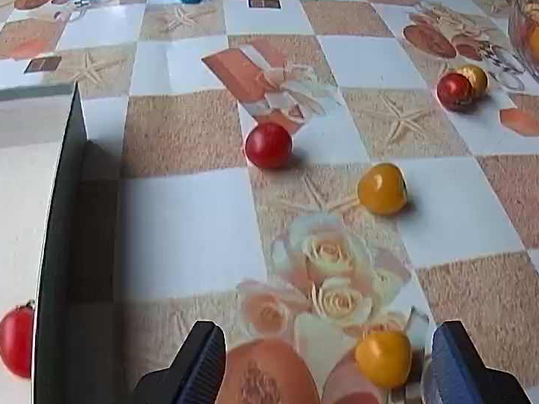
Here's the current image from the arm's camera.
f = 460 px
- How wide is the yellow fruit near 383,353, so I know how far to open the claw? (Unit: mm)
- 20 mm.
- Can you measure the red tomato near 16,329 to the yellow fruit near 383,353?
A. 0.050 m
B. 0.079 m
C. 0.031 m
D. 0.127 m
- D. 0.127 m
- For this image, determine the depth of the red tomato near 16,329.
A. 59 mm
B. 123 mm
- B. 123 mm
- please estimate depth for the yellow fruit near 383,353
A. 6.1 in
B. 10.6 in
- A. 6.1 in
